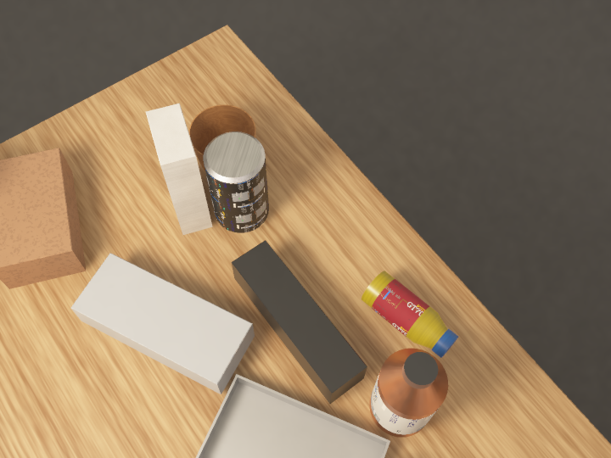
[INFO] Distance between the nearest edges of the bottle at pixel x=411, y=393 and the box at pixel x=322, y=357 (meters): 0.015m
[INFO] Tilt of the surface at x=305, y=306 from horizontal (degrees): 0°
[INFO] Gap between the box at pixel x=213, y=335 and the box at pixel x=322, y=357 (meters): 0.021m
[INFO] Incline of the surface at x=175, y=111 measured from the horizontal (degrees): 0°
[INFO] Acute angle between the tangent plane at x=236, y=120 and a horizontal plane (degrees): 83°
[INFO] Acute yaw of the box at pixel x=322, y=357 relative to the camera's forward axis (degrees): 38°
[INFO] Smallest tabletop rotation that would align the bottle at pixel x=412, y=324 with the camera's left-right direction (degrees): 42°
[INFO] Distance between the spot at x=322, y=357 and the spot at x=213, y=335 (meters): 0.117m
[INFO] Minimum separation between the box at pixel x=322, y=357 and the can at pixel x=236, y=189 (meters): 0.038m
